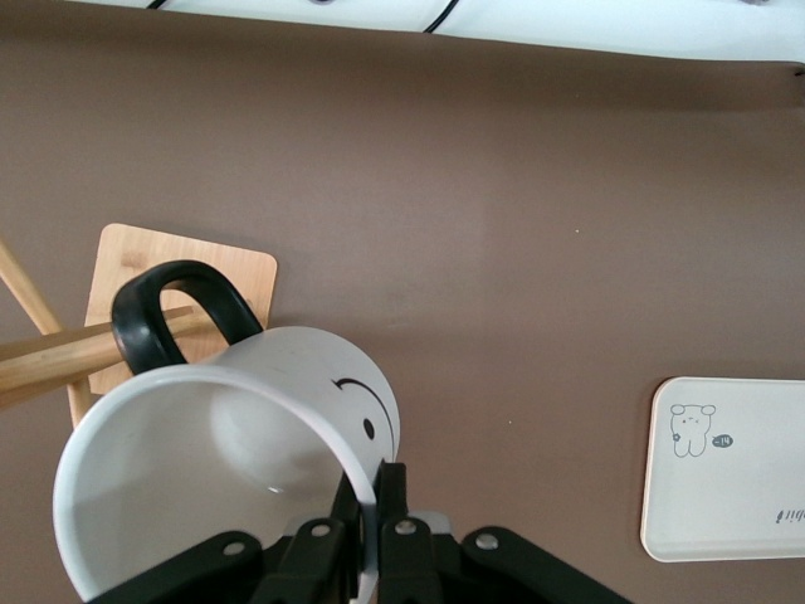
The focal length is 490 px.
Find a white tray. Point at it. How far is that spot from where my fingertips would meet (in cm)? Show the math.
Where the fingertips would meet: at (375, 491), depth ≈ 16.4 cm
White tray: at (725, 471), depth ≈ 57.9 cm
Ahead = object depth - fingertip depth = 57.9 - 16.4 = 41.5 cm
Right of the fingertips ≈ 39.3 cm
Down from the fingertips ≈ 13.4 cm
Straight-line distance = √(ahead² + right² + down²) = √(41.5² + 39.3² + 13.4²) = 58.7 cm
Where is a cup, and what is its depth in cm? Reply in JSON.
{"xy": [242, 439], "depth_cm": 22.1}
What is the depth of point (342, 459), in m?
0.137
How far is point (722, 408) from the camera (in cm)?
57.3
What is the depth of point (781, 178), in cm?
57.1
